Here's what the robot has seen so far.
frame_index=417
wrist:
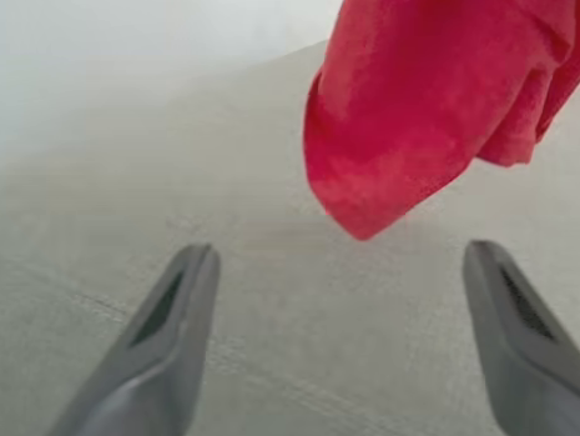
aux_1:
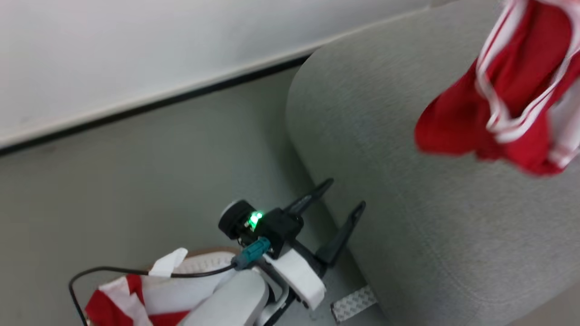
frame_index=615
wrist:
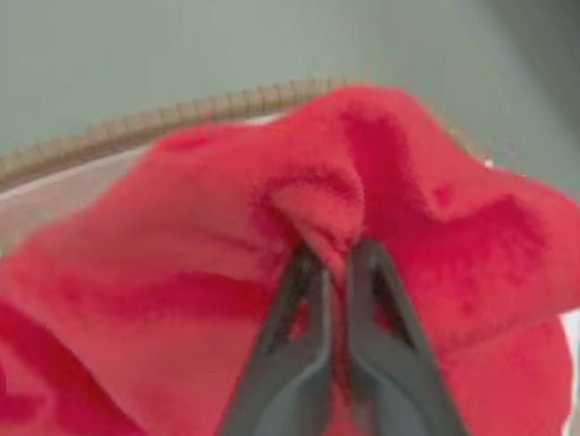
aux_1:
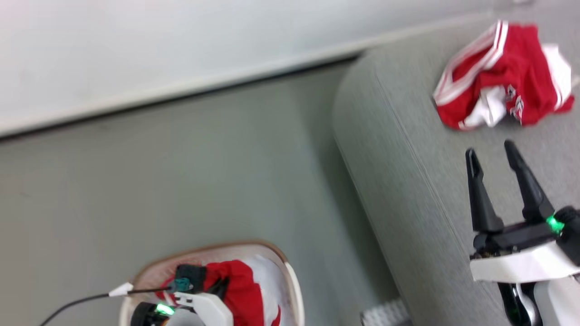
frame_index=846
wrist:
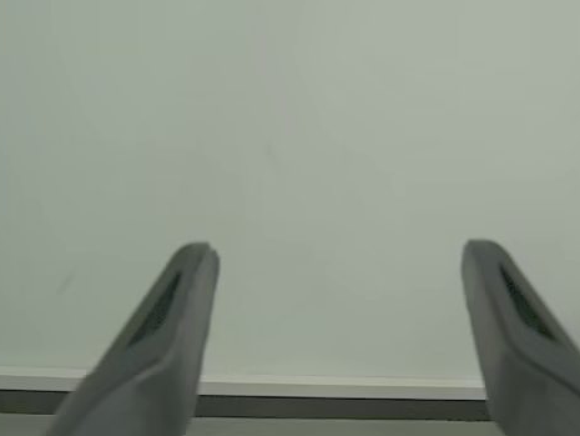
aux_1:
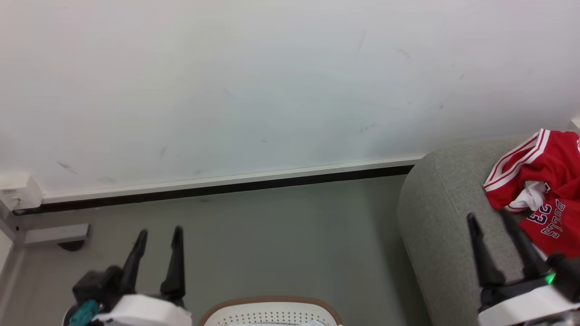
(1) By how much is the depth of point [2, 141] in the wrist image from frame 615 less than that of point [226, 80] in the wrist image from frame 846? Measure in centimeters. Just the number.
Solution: 23.0
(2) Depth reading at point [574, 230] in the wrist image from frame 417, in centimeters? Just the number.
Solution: 43.7
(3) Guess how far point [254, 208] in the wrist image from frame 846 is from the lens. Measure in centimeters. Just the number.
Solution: 67.2
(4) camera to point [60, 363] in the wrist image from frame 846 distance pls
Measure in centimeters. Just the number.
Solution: 74.2
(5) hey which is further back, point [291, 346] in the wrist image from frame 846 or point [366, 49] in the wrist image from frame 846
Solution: point [291, 346] in the wrist image from frame 846
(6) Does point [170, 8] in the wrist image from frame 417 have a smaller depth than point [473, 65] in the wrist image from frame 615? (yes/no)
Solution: No.
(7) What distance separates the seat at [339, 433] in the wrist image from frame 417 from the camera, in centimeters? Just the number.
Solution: 30.3
